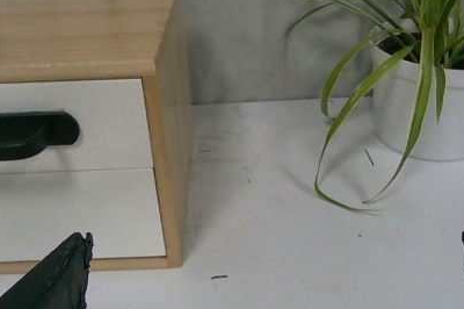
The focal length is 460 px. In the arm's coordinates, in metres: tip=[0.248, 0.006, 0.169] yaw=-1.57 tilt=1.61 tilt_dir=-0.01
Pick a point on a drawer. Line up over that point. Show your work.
Drawer: at (110, 120)
Spot straight below the gripper: below the image
Offset right in the image ≈ -0.094 m
Offset up in the image ≈ 0.235 m
Image right, in the arm's axes = (cos(yaw), sin(yaw)) = (cos(-1.57), sin(-1.57)) = (0.001, -1.000)
Image up, in the arm's axes = (-sin(yaw), cos(yaw)) = (1.000, 0.001)
Move = offset right × image right + offset up × image up = -0.094 × (0.001, -1.000) + 0.235 × (1.000, 0.001) = (0.235, 0.094) m
Target = tip + move = (0.248, 0.006) + (0.235, 0.094) = (0.483, 0.100) m
Length of the move = √(0.235² + 0.094²) = 0.253 m
Already lined up (within 0.02 m)? 0.253 ≥ 0.02, so no
